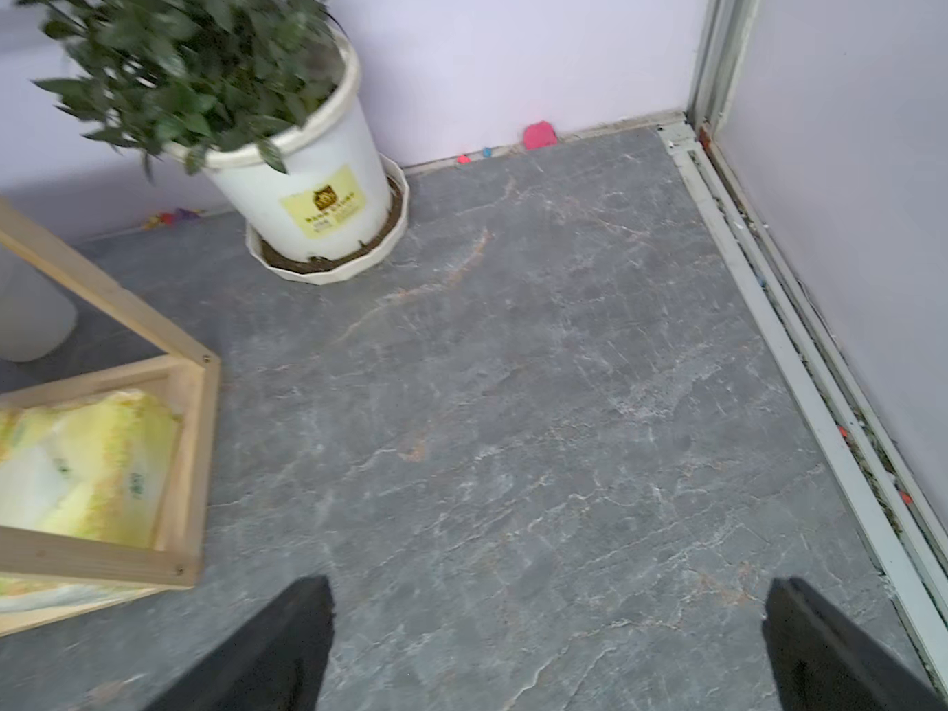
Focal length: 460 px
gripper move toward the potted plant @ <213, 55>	left: 8.9 in, then up: 4.4 in, then forward: 11.6 in
